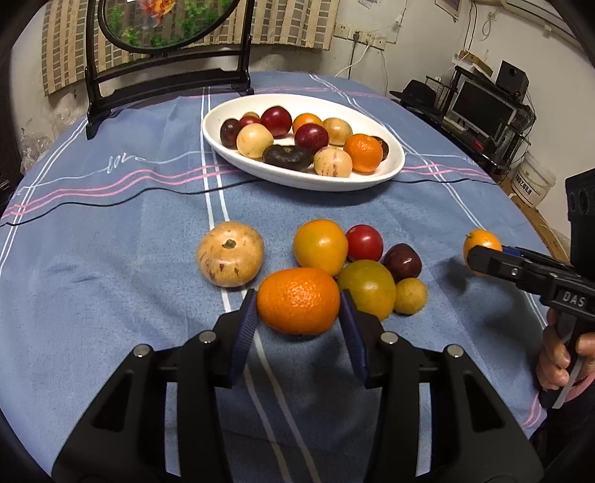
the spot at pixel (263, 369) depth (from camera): 11.2 cm
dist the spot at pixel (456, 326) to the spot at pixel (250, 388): 15.8 cm
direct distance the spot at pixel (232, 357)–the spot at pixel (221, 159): 21.4 cm
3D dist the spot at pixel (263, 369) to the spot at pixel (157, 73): 119.9 cm
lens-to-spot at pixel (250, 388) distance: 10.2 cm
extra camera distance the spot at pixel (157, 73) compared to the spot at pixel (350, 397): 60.0 cm
